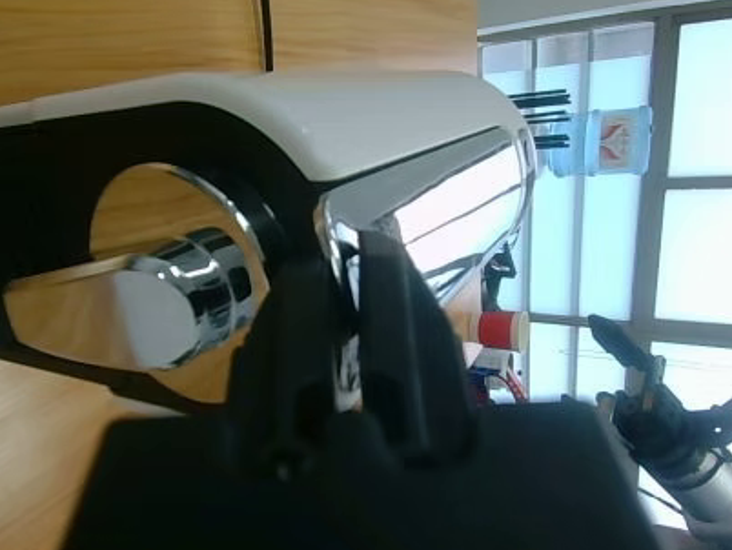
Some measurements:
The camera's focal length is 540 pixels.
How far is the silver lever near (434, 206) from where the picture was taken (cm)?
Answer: around 15.2 centimetres
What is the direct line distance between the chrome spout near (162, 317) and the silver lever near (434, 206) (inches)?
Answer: around 3.1 inches
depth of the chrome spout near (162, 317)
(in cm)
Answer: around 11.9 centimetres
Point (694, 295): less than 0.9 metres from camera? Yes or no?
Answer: no
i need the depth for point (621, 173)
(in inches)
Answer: around 78.4 inches
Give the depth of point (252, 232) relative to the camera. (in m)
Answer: around 0.121 metres
